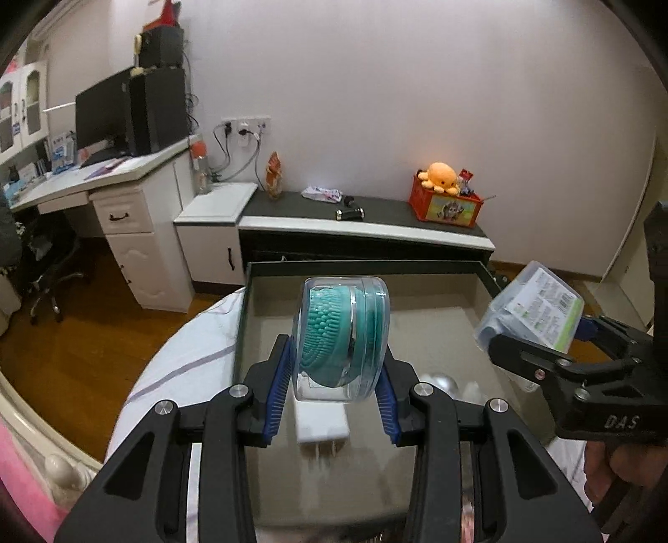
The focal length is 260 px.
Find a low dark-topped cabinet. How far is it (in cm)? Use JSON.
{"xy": [375, 217], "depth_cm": 111.8}
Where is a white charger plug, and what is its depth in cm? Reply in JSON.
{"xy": [321, 422], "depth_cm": 17.0}
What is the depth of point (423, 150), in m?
1.133
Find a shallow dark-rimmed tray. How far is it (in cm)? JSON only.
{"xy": [246, 318], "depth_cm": 22.1}
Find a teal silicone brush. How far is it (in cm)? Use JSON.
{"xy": [342, 333], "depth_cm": 9.4}
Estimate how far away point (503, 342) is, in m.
0.109
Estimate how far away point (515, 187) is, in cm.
121.6
